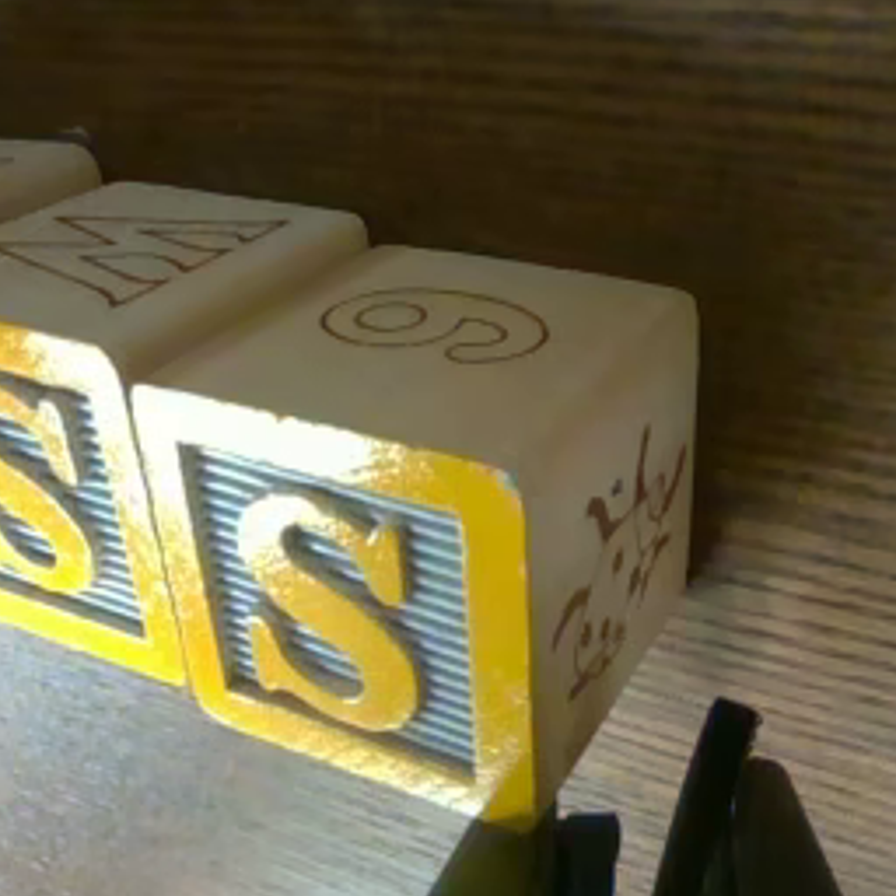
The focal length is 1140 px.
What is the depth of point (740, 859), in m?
0.07
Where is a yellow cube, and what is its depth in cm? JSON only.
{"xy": [414, 446], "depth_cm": 6.9}
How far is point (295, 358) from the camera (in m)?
0.08
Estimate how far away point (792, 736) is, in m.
0.11
